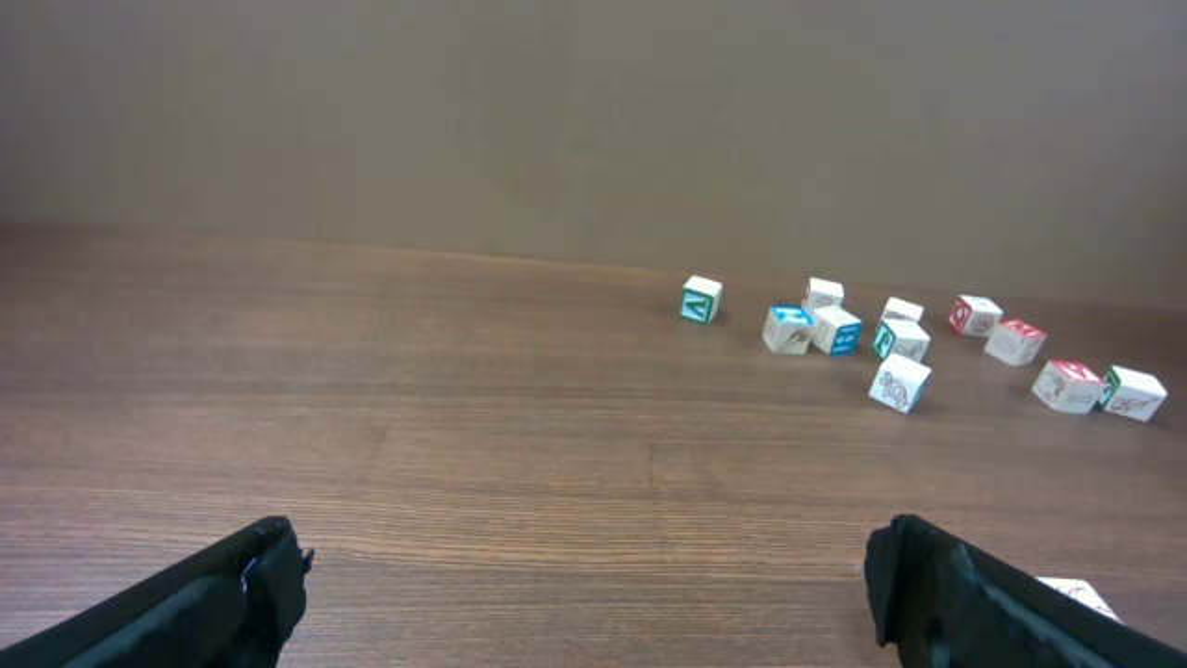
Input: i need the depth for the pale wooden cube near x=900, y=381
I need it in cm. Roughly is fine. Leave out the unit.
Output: 44
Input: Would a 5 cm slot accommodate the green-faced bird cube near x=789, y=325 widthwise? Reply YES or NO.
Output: YES.
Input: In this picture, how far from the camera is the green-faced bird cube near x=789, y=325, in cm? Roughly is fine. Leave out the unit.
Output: 50
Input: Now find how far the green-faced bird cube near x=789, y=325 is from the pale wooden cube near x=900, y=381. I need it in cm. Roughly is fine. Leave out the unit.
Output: 9
